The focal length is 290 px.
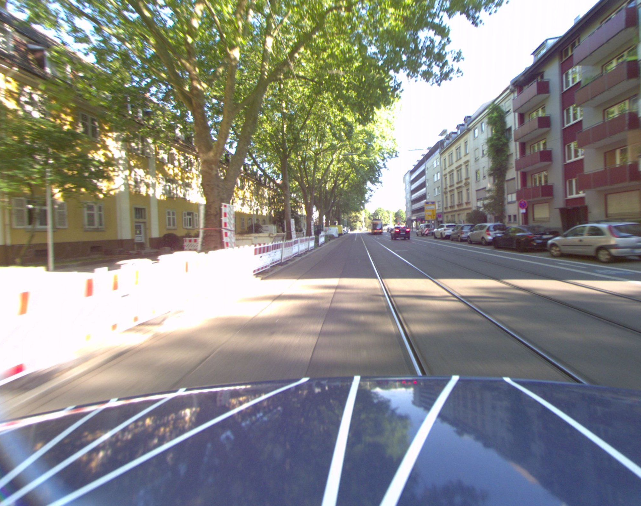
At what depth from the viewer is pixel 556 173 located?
20513 mm

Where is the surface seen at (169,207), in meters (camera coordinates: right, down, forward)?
(-13.33, -4.27, 28.16)

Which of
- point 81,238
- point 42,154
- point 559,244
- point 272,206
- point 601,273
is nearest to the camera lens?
point 601,273

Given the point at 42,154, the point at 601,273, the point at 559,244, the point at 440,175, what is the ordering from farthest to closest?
the point at 440,175, the point at 42,154, the point at 559,244, the point at 601,273

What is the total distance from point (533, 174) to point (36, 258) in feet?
116

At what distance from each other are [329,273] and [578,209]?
66.7 feet

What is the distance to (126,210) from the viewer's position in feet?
76.0

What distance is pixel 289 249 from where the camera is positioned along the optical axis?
15376 millimetres

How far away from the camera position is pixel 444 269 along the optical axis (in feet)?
34.8

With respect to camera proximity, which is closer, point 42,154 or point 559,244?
point 559,244

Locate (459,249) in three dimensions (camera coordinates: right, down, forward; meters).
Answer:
(9.79, -0.24, 19.18)

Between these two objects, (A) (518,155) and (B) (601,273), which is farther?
(A) (518,155)

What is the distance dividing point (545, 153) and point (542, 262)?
50.1ft

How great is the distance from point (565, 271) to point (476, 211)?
30.1m

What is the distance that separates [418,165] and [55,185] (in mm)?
70096

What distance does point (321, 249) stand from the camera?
25.1 meters

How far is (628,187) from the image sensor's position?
551 inches

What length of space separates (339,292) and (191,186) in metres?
28.6

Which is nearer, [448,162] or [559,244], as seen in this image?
[559,244]

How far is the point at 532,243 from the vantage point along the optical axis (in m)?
13.3

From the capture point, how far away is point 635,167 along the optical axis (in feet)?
47.0

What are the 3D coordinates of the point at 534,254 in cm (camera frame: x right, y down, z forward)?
(1131, 14, 1394)

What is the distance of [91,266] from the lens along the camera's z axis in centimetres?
1666
